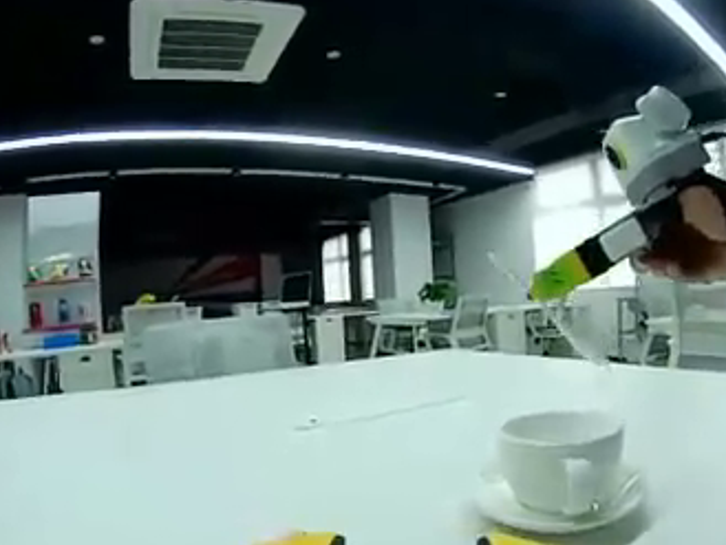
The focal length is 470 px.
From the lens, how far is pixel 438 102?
12.703 ft

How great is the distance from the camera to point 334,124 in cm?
425.1

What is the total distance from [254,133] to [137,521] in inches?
161.57

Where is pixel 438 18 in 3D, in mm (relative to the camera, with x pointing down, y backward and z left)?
(-1621, -2611, -438)

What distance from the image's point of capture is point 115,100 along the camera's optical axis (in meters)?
3.069

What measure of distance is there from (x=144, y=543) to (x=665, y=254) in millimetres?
472

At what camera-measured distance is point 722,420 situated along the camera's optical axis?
0.454 m

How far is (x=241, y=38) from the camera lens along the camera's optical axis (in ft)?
7.931

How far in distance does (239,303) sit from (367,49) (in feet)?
11.825

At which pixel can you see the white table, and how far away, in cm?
[98, 484], 41.7 cm

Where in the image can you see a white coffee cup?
(559, 460)

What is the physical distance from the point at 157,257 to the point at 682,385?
550.3 cm

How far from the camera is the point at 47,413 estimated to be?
755mm

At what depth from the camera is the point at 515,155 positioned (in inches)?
213.42

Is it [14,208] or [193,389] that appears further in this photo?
[14,208]

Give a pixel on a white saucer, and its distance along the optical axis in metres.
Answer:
(612, 510), 0.262 metres

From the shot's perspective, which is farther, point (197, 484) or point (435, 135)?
point (435, 135)

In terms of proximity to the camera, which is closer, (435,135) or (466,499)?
(466,499)

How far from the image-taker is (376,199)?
6501 millimetres

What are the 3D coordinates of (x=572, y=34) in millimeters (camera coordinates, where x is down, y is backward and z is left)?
(-1689, -2673, -1386)
